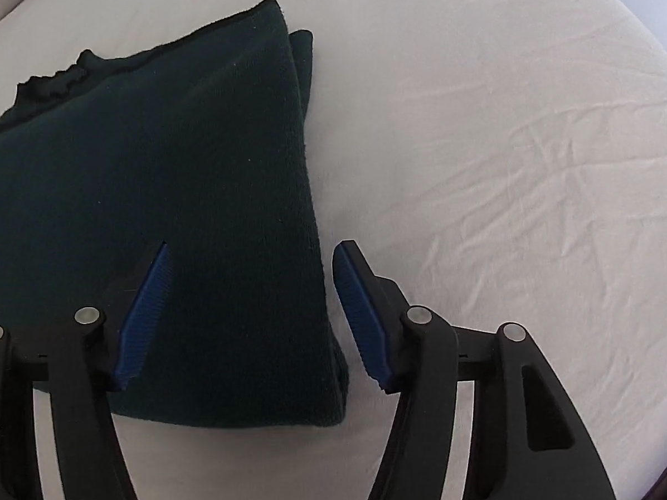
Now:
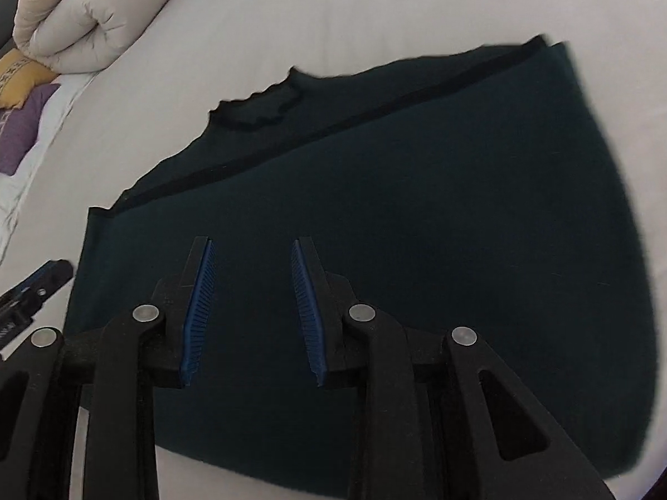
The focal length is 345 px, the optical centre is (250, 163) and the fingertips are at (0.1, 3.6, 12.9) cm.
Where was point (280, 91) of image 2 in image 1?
[76, 70]
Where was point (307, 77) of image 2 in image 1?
[95, 58]
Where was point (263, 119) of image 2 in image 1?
[55, 94]
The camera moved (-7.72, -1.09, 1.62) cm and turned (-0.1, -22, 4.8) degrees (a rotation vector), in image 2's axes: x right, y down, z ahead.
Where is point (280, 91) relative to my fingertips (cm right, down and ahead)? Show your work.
Match in image 1: (76, 70)
Lens distortion: too large to triangulate
Estimated depth: about 33.7 cm
Right of the camera: about 3.0 cm
Down from the camera: about -7.2 cm
Offset = (right, down, depth) - fingertips = (3.0, -7.2, 33.7) - (0.1, 3.6, 12.9) = (2.9, -10.8, 20.8) cm
Between the fingers? no
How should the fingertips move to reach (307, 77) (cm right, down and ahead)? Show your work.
Match in image 1: (95, 58)
Lens distortion: too large to triangulate
Estimated depth: about 32.0 cm
Right of the camera: about 5.4 cm
Down from the camera: about -8.2 cm
Offset = (right, down, depth) - fingertips = (5.4, -8.2, 32.0) - (0.1, 3.6, 12.9) = (5.3, -11.8, 19.1) cm
Between the fingers? no
